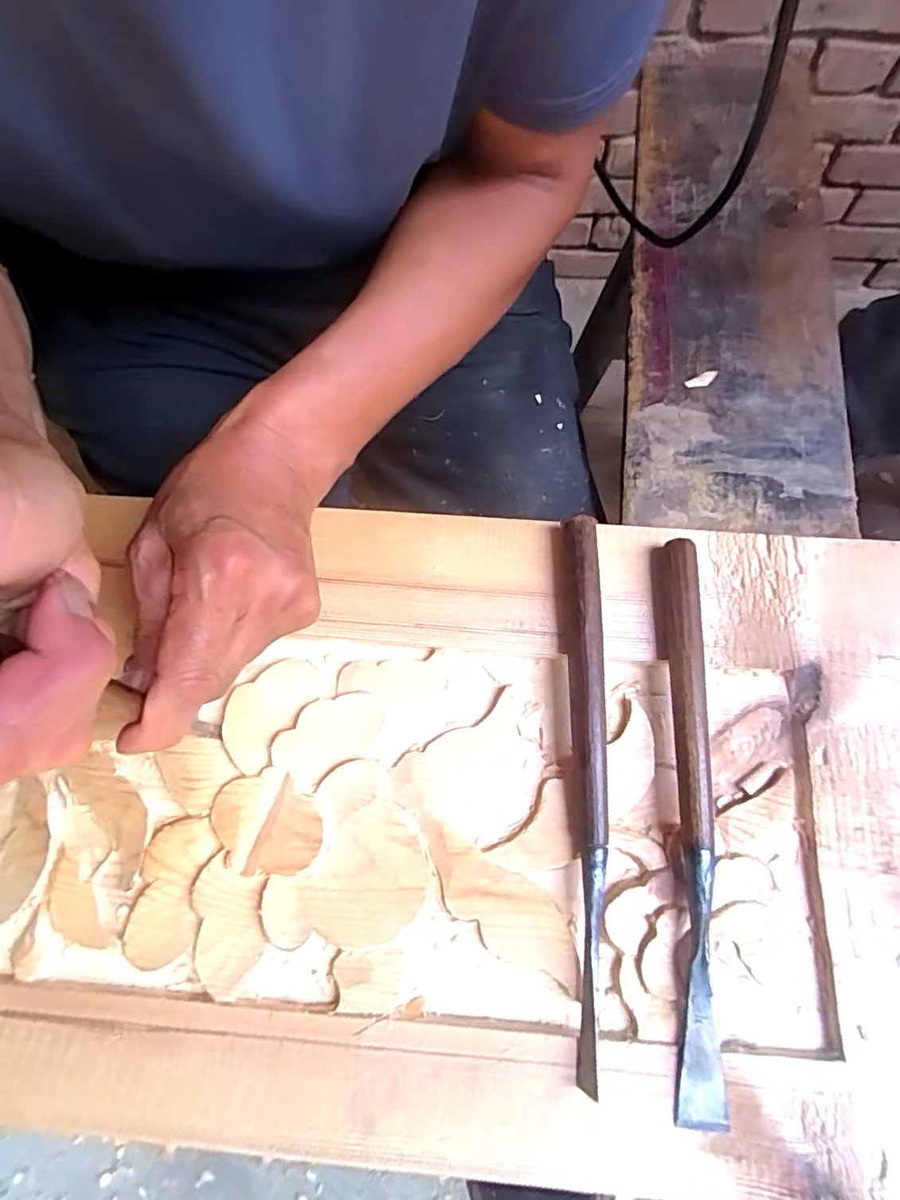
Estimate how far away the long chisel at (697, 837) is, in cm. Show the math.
Opposite edges: (679, 538), (701, 1132)
True span ≈ 28.0 cm
Span in the image = √((701 − 679)² + (1132 − 538)²) = 594 px
Focal length ≈ 570 px
Depth = focal length × true span / span in the image = 570 × 28.0 / 594 = 26.9 cm
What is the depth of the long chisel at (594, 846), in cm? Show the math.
Opposite edges: (583, 519), (594, 1100)
True span ≈ 27.7 cm
Span in the image = √((594 − 583)² + (1100 − 519)²) = 581 px
Depth = focal length × true span / span in the image = 570 × 27.7 / 581 = 27.2 cm
